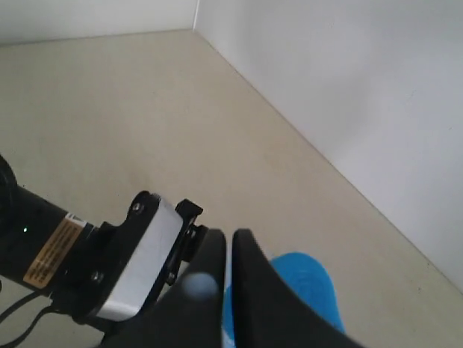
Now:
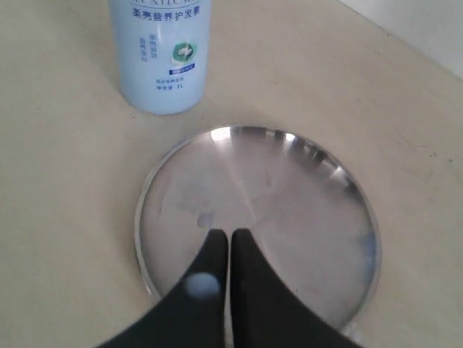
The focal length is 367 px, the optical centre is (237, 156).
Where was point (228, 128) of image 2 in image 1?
out of view
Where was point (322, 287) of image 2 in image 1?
out of view
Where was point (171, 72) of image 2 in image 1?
hidden
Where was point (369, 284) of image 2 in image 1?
out of view
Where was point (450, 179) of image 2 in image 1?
out of view
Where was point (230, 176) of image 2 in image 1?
out of view
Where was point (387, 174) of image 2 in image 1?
out of view
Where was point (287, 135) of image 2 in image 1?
out of view
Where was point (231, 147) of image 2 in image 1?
out of view
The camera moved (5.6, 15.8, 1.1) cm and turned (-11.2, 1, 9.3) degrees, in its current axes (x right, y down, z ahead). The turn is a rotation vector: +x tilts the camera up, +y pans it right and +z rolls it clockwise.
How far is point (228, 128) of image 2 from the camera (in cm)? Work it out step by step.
In image 1: out of view, so can't triangulate
Estimated depth ≈ 35.9 cm
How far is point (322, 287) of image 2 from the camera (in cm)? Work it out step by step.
In image 1: out of view, so can't triangulate
Estimated depth ≈ 28.6 cm
